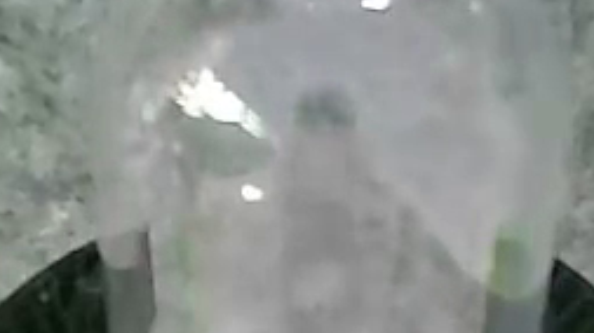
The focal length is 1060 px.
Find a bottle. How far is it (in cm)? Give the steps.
Position in the image: (329, 170)
Edges: (97, 188), (564, 188)
Apparent size = 564 - 97 = 467 px
Actual size ~ 5.5 cm
Distance = focal length * actual size / apparent size = 1060 * 5.5 / 467 = 12.5 cm
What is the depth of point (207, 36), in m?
0.113
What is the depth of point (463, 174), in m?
0.120
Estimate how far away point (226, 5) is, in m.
0.111
